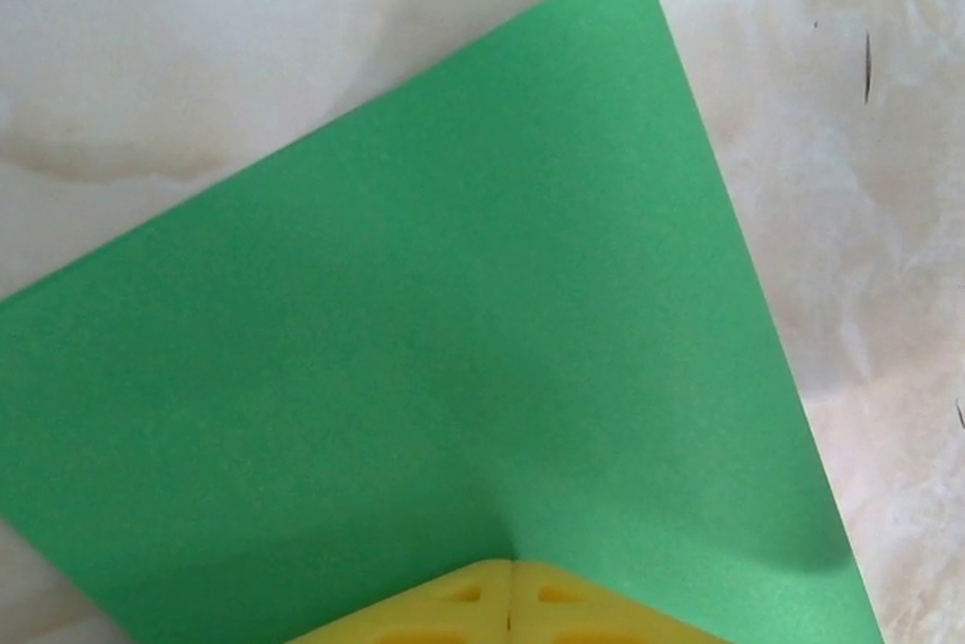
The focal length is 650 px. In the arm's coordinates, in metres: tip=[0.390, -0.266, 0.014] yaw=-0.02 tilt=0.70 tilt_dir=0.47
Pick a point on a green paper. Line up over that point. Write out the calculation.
Green paper: at (466, 331)
Where the gripper would land: (510, 593)
Gap right in the picture ≈ -0.009 m
Gap up in the picture ≈ 0.039 m
Picture right, in the arm's axes = (cos(yaw), sin(yaw)) = (cos(-0.02), sin(-0.02)) = (1.000, -0.020)
Picture up, in the arm's axes = (-sin(yaw), cos(yaw)) = (0.020, 1.000)
Move = gap right × picture right + gap up × picture up = -0.009 × (1.000, -0.020) + 0.039 × (0.020, 1.000) = (-0.008, 0.039) m
New position = tip + move = (0.390, -0.266) + (-0.008, 0.039) = (0.382, -0.227) m
Length of the move = √((-0.008)² + 0.039²) = 0.040 m
Lined up before the move (within 0.02 m)? 0.040 ≥ 0.02, so no
